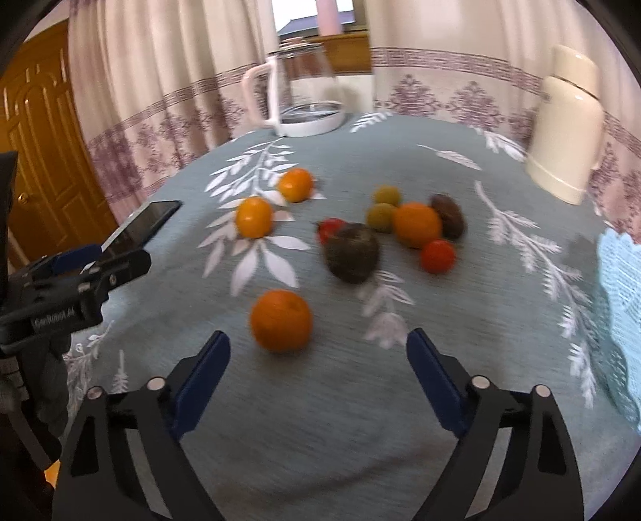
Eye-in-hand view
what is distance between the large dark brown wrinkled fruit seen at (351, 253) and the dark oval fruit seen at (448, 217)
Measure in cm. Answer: My estimate is 9.0 cm.
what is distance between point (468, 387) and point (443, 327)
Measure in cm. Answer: My estimate is 8.8 cm.
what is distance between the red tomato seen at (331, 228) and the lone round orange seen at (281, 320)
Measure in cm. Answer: My estimate is 8.9 cm.
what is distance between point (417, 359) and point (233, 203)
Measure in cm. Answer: My estimate is 26.7 cm.
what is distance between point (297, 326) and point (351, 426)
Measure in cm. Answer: My estimate is 6.6 cm.
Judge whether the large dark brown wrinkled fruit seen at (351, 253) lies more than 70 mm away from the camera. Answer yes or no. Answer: yes
